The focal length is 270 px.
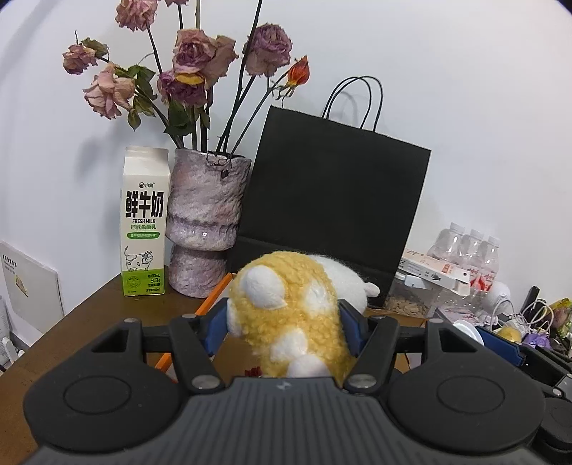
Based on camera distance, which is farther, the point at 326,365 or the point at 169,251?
the point at 169,251

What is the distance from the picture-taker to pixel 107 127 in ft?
1.513

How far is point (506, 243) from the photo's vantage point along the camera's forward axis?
485 millimetres

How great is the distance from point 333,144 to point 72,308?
0.835 m

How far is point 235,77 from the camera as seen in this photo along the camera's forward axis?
1.417 ft

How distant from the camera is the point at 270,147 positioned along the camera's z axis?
36.5 cm

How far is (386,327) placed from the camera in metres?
0.092

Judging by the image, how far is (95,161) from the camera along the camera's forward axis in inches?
19.01

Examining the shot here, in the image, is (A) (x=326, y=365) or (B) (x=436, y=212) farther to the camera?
(B) (x=436, y=212)

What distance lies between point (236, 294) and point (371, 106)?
0.453 m

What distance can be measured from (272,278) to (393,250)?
31.2 centimetres

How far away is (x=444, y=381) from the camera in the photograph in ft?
0.174

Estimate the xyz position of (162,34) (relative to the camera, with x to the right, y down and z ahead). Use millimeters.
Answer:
(-261, -435, 400)

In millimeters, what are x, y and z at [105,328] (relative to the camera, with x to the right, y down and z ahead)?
(-244, 123, 290)

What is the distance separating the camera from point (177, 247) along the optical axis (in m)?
0.415

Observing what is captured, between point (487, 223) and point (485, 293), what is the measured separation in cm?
16.0

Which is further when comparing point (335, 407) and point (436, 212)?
point (436, 212)

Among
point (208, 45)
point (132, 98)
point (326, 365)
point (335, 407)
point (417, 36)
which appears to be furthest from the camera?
point (417, 36)

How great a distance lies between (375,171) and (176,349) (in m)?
0.354

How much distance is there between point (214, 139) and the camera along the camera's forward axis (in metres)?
0.474

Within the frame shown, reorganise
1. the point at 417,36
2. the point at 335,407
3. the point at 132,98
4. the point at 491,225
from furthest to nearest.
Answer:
the point at 491,225, the point at 417,36, the point at 132,98, the point at 335,407

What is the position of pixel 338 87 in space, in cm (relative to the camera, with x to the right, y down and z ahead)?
(10.0, -27.8, 42.8)

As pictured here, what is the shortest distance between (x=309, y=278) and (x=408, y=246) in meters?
0.448
